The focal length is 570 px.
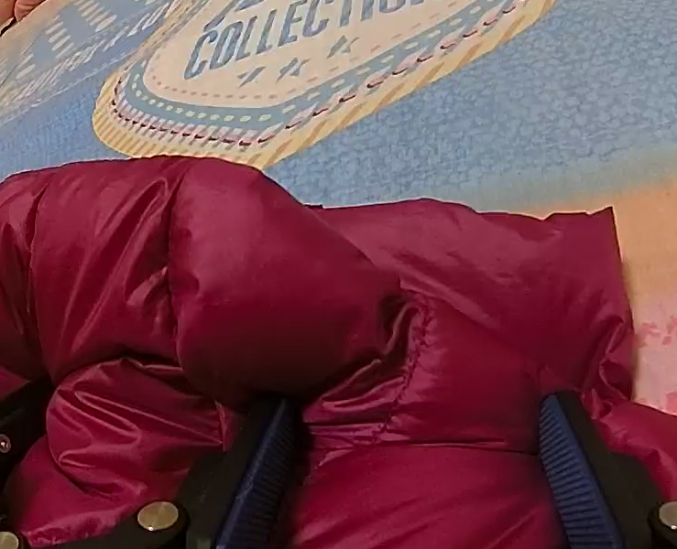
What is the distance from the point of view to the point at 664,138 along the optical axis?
161 millimetres

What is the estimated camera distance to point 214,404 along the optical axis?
12.4 centimetres

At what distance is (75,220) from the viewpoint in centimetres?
13.2

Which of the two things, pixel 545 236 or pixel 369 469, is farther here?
pixel 545 236

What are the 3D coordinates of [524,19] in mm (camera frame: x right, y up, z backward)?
(81, 115, -225)

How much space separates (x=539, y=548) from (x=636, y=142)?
0.138 m

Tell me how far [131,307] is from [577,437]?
0.319 ft

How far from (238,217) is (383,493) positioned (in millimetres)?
61

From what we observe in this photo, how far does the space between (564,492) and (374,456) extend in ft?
0.120

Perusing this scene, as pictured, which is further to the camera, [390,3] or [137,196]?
[390,3]

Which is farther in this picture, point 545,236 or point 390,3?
point 390,3

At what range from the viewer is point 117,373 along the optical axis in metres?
0.127

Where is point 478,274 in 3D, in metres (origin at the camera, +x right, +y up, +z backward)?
(0.032, 0.000, -0.127)

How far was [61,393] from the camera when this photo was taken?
13.4cm

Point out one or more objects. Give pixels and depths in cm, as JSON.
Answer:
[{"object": "badge", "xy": [335, 7], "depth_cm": 29.9}]

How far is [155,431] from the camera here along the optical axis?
0.126 m

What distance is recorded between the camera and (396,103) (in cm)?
22.7

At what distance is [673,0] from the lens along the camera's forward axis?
7.65 inches
